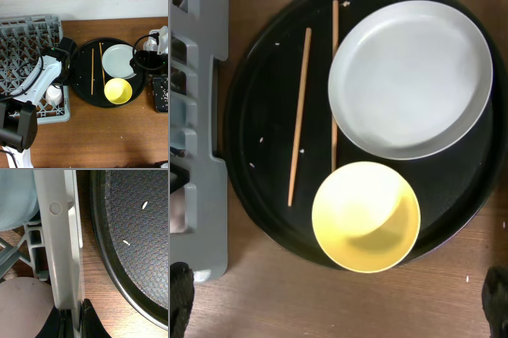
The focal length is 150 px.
Project the fingertip-to-pink-white cup @ (x=14, y=310) vector onto the approach axis: how long is it? No need to be exact.
2cm.
What's the depth of the grey dishwasher rack @ (x=53, y=240) in this frame?
A. 6cm
B. 18cm
C. 10cm
D. 3cm
A
Need the left-right offset of the pink-white cup @ (x=14, y=310) wrt the fingertips.
A. 5cm left
B. 5cm right
A
